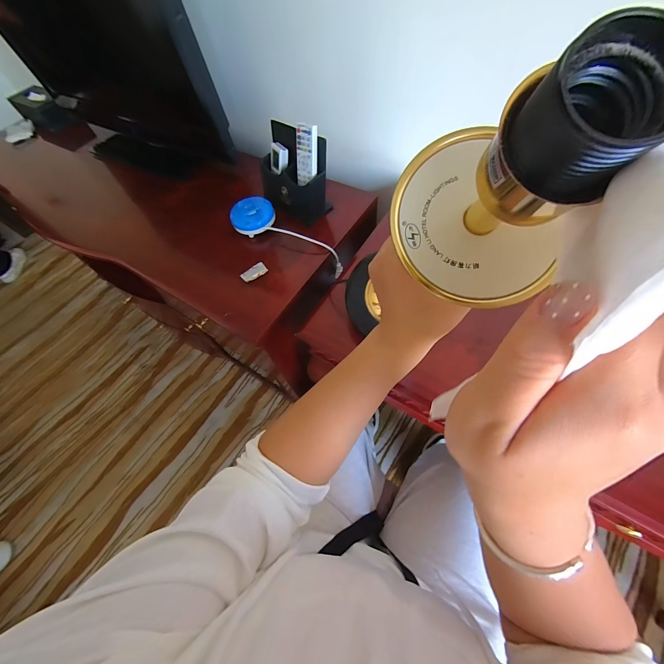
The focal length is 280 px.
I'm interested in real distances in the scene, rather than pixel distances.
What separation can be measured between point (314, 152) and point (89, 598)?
27.42 inches

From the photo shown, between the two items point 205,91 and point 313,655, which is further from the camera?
point 205,91

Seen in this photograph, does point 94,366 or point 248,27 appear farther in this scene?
point 94,366

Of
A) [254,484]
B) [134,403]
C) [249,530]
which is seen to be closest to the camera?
[249,530]

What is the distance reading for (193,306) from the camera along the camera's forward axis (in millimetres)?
614

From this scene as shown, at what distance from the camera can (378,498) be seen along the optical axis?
627mm

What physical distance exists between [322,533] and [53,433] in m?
1.463

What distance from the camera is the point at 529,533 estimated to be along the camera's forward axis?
0.463 feet

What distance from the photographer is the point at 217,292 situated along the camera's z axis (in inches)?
24.53

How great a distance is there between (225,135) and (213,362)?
3.102ft

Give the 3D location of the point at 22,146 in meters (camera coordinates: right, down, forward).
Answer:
(-1.146, -0.687, 1.054)

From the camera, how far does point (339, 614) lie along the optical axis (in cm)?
20.2

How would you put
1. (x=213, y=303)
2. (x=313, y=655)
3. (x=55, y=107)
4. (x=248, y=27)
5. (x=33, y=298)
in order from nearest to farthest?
(x=313, y=655) → (x=213, y=303) → (x=248, y=27) → (x=55, y=107) → (x=33, y=298)

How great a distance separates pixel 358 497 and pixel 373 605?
1.243ft

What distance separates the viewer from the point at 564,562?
0.163 meters

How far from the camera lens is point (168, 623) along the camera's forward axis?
169 mm

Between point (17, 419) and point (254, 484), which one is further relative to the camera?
point (17, 419)

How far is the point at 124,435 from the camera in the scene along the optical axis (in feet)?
4.062

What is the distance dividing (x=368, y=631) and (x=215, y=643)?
0.325 ft

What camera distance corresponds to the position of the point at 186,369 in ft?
4.482

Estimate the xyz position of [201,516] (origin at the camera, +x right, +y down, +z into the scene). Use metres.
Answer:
(-0.111, 0.158, 0.243)

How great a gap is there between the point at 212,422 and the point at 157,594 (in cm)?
116.0

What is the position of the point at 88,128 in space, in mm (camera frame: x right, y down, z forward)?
(-944, -789, 1102)
